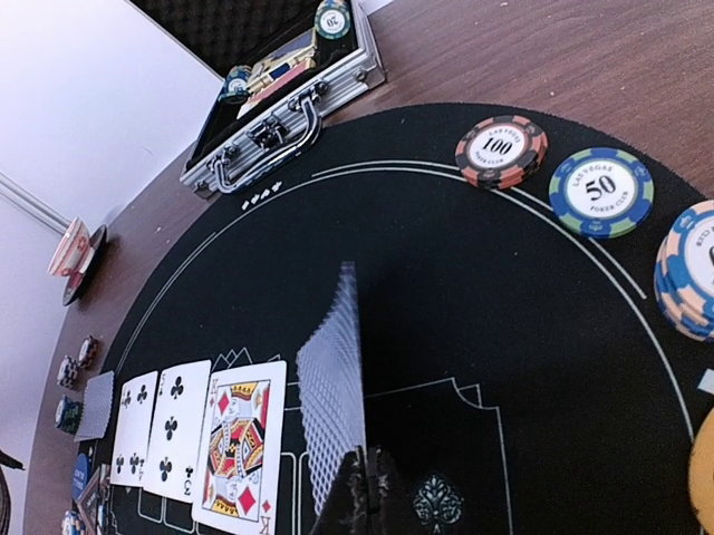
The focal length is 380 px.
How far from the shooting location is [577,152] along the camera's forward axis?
0.138m

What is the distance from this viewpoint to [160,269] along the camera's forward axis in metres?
0.322

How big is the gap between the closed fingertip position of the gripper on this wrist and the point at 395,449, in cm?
3.3

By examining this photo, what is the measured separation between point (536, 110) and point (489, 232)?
7.6 centimetres

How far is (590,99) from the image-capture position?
149 mm

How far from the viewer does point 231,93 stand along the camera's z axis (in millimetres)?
379

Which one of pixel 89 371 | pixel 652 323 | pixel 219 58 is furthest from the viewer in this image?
pixel 219 58

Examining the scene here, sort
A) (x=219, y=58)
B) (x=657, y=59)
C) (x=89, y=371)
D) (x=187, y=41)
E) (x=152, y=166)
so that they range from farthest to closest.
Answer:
(x=152, y=166), (x=219, y=58), (x=187, y=41), (x=89, y=371), (x=657, y=59)

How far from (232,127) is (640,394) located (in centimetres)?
31.4

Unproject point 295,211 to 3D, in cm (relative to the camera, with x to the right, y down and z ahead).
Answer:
(-4.2, -3.3, 23.2)

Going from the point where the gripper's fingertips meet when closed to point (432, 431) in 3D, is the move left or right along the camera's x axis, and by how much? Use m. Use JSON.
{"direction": "right", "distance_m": 0.022}

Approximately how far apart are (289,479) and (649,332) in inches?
5.69

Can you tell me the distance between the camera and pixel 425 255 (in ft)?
0.519

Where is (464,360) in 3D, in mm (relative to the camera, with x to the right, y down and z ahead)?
(35, 33, 126)

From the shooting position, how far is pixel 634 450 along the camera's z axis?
0.260 feet

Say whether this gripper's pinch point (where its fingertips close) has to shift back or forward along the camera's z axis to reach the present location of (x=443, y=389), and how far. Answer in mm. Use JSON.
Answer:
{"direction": "forward", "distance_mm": 33}

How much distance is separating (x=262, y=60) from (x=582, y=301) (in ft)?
1.402

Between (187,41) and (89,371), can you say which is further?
(187,41)

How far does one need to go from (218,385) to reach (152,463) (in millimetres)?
80

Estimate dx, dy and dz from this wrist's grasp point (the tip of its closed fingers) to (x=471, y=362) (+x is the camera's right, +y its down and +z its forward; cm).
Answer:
(3.6, -2.1, 3.2)

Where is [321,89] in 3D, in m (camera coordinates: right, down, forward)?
(-0.030, -0.129, 0.259)

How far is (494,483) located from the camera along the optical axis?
0.322ft

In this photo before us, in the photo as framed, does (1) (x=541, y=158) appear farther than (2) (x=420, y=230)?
No

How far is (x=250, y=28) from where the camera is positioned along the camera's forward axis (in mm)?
386

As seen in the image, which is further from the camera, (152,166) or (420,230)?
(152,166)

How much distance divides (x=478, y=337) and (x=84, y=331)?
51.1cm

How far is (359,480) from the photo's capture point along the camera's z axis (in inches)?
2.93
